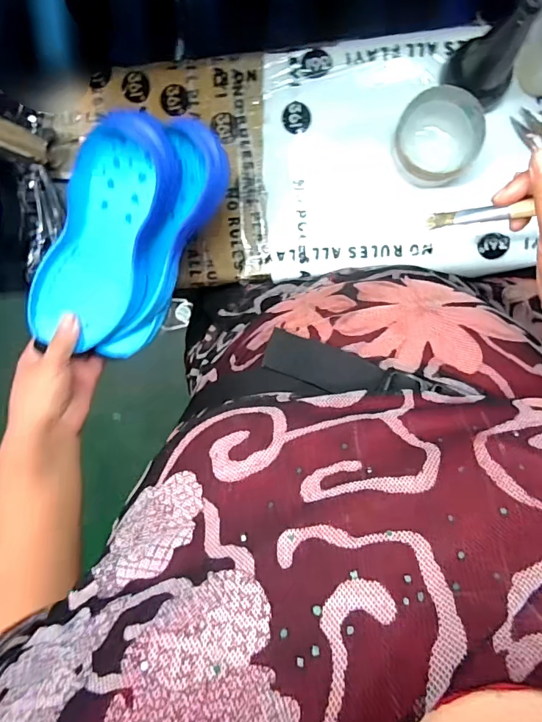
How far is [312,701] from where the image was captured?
0.517ft

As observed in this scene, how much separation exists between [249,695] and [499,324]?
0.950 ft

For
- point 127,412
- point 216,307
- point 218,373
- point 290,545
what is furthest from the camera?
point 127,412

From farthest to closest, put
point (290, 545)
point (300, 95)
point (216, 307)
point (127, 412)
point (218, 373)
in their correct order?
point (127, 412)
point (216, 307)
point (300, 95)
point (218, 373)
point (290, 545)

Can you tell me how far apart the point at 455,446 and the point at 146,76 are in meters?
0.51

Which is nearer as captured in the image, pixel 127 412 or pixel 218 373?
pixel 218 373

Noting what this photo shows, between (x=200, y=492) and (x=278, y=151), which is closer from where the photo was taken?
(x=200, y=492)

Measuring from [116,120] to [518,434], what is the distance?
358 mm

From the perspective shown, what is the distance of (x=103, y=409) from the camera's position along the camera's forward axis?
1.32m

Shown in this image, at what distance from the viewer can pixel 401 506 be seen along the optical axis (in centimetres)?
19.4

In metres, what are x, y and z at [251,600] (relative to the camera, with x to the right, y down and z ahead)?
(-0.006, 0.088, 0.175)

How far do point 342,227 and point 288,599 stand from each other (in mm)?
390

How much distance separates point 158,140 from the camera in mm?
344

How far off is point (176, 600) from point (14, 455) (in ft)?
0.98

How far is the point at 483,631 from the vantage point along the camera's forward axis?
0.16 m

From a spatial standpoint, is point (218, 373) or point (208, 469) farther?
point (218, 373)

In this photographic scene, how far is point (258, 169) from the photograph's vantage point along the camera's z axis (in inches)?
18.96

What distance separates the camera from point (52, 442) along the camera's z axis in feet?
1.41

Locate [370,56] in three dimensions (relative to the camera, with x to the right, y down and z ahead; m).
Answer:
(0.104, -0.321, 0.435)

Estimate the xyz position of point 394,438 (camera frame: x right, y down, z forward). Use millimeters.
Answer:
(64, 39, 225)

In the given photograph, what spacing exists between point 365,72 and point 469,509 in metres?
0.45

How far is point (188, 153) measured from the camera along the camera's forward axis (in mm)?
386

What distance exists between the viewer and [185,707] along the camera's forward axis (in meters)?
0.16
